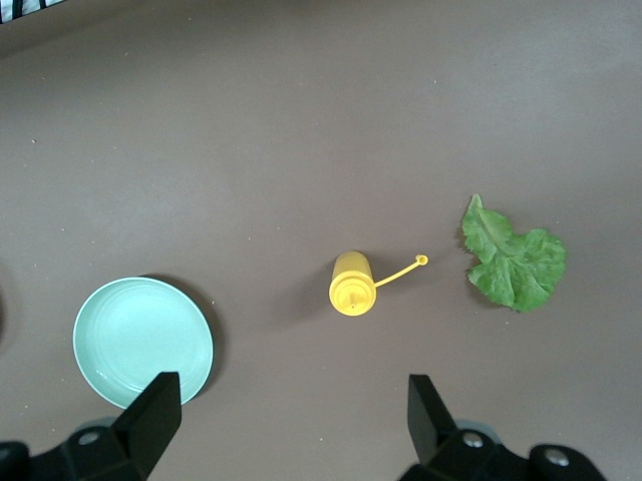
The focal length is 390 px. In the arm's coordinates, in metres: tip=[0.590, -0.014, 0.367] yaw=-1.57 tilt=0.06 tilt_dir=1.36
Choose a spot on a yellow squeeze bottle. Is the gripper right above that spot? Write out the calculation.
Yellow squeeze bottle: pixel (353, 288)
Where the gripper would land: (330, 258)
Error right in the picture ≈ 0.028 m
Error up in the picture ≈ -0.008 m
Picture right, in the arm's axes = (cos(yaw), sin(yaw)) = (cos(-1.57), sin(-1.57)) = (0.001, -1.000)
Picture up, in the arm's axes = (-sin(yaw), cos(yaw)) = (1.000, 0.001)
Move = error right · picture right + error up · picture up = 0.028 · (0.001, -1.000) + (-0.008) · (1.000, 0.001) = (-0.008, -0.028) m
Target = tip + move = (0.590, -0.014) + (-0.008, -0.028) = (0.582, -0.042) m
Length of the move = √((-0.008)² + (-0.028)²) = 0.029 m
Lined up (within 0.02 m)? 0.029 ≥ 0.02, so no
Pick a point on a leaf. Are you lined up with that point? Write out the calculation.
Leaf: pixel (520, 270)
Where the gripper would land: (330, 258)
Error right in the picture ≈ 0.251 m
Error up in the picture ≈ -0.017 m
Picture right, in the arm's axes = (cos(yaw), sin(yaw)) = (cos(-1.57), sin(-1.57)) = (0.001, -1.000)
Picture up, in the arm's axes = (-sin(yaw), cos(yaw)) = (1.000, 0.001)
Move = error right · picture right + error up · picture up = 0.251 · (0.001, -1.000) + (-0.017) · (1.000, 0.001) = (-0.017, -0.251) m
Target = tip + move = (0.590, -0.014) + (-0.017, -0.251) = (0.573, -0.265) m
Length of the move = √((-0.017)² + (-0.251)²) = 0.252 m
Lined up (within 0.02 m)? 0.252 ≥ 0.02, so no
